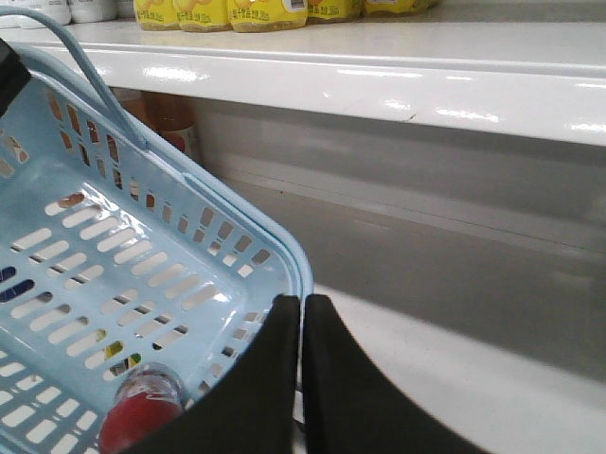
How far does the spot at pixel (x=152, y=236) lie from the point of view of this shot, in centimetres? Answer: It's 40.3 centimetres away.
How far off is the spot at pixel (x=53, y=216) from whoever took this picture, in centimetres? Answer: 39.9 centimetres, roughly.
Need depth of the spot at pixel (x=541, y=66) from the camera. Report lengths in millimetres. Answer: That's 225 millimetres.
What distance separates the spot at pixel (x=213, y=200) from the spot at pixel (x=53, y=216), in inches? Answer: Best guess: 7.5 inches.
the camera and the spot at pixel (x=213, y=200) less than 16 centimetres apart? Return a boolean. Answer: False
